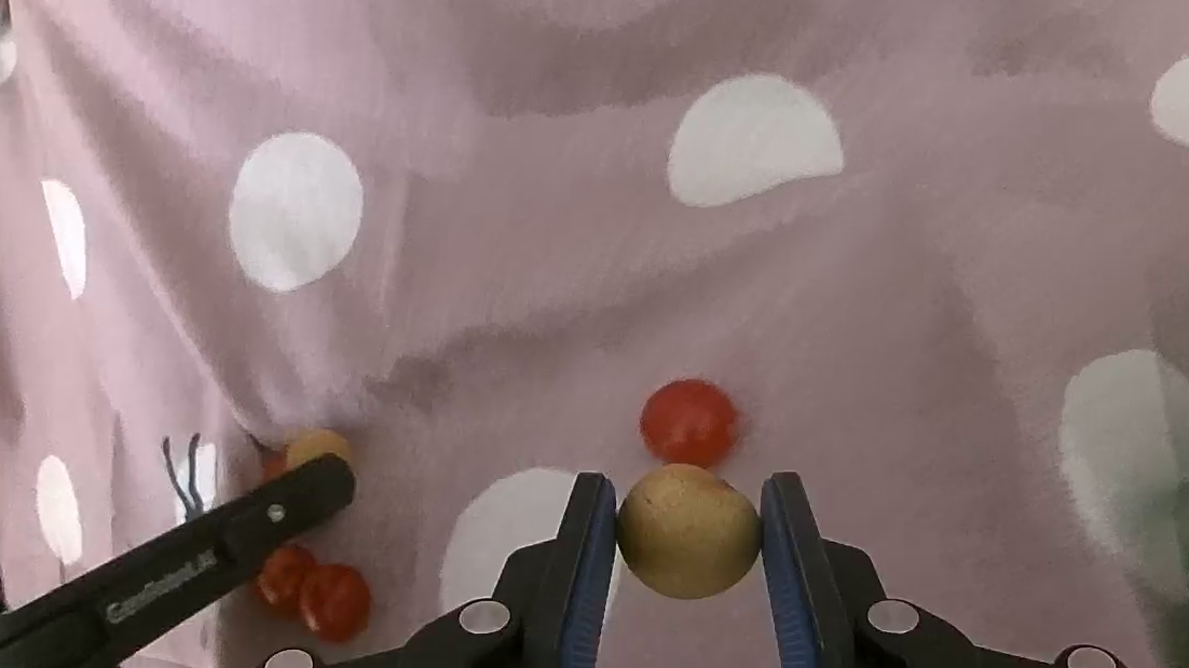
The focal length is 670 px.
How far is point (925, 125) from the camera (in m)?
0.242
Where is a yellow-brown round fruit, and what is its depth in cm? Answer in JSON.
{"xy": [687, 534], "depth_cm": 10.9}
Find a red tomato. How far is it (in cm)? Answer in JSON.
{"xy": [689, 421], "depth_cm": 19.1}
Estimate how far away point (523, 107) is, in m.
0.254
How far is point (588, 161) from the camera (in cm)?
26.1
